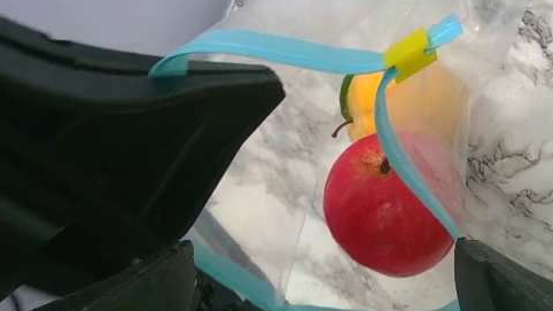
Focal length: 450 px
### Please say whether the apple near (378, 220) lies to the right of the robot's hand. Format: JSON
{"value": true}

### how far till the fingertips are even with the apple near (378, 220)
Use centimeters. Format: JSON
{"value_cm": 5.2}

